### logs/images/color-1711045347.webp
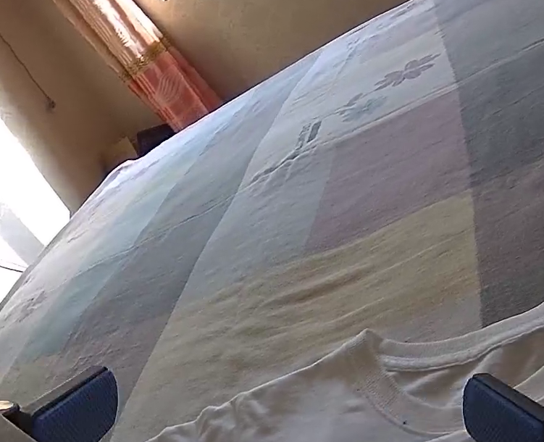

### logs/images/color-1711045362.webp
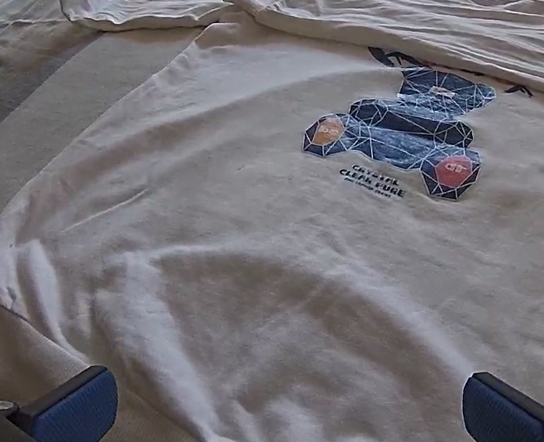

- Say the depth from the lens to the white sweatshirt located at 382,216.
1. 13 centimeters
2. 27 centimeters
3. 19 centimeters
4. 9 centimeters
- 2
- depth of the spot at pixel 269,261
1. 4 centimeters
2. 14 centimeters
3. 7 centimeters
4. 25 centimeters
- 4
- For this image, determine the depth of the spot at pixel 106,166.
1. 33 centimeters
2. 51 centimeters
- 1
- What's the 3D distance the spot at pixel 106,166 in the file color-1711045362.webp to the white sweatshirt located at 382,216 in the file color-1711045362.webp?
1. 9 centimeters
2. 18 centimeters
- 2
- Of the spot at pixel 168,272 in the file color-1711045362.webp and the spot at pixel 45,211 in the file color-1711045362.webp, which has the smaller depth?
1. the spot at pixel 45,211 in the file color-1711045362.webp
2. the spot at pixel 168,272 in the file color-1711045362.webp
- 2
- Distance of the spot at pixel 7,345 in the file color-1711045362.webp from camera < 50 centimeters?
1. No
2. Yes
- 2
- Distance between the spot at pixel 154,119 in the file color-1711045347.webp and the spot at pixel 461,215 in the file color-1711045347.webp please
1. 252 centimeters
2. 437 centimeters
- 1
